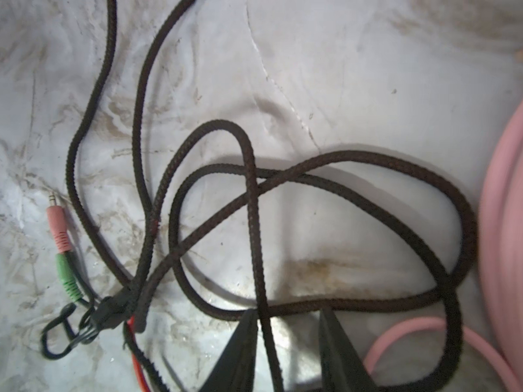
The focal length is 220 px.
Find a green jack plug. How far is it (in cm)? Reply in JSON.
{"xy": [65, 274], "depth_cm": 15.0}
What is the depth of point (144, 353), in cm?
13.2
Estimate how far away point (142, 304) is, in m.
0.108
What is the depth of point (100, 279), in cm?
14.9
